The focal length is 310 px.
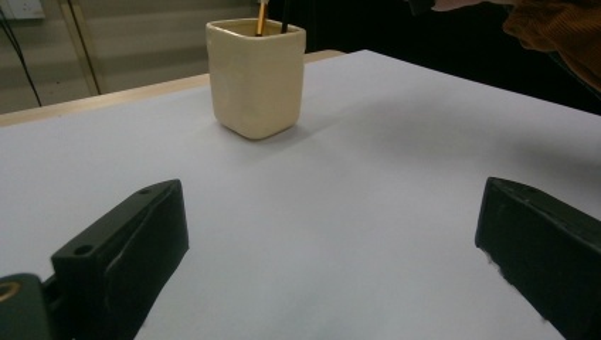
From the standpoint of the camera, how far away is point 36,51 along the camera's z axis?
111.0cm

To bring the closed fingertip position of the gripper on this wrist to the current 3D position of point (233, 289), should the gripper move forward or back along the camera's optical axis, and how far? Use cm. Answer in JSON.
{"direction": "forward", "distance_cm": 7.7}

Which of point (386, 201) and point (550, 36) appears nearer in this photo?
point (386, 201)

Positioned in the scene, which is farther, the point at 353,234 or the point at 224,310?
the point at 353,234

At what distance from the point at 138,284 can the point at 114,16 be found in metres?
1.523

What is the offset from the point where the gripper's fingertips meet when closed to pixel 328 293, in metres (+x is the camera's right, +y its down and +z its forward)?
(0.007, 0.071, 0.079)

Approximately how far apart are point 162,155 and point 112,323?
0.265 meters

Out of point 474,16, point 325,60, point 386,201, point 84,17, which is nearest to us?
point 386,201

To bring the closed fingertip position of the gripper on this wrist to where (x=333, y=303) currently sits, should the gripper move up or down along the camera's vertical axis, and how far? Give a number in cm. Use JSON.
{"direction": "down", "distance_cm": 7.5}

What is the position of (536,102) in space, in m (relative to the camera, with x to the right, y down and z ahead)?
(0.389, -0.110, 0.499)

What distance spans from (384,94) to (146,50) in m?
1.293

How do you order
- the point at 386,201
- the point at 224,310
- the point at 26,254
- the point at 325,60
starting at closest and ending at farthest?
1. the point at 224,310
2. the point at 26,254
3. the point at 386,201
4. the point at 325,60

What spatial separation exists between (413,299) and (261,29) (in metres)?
0.302

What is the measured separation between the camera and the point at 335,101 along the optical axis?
0.447 m

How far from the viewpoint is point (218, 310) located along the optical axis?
17.7 centimetres

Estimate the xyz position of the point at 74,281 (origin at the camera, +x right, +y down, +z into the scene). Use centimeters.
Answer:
(-4.3, 2.1, 5.8)

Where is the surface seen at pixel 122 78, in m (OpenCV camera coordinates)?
(-0.794, -0.410, 1.366)

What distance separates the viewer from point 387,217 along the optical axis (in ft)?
0.830

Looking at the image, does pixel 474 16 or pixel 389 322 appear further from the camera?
pixel 474 16

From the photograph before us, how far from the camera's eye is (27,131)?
32.2 centimetres

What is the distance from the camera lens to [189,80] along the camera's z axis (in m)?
0.531

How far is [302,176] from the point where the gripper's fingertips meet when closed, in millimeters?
179

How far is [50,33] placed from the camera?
1.118m

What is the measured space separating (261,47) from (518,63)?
874 mm

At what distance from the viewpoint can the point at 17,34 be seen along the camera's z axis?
105.9 cm

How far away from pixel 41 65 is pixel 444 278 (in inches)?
58.54

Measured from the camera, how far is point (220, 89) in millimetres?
322
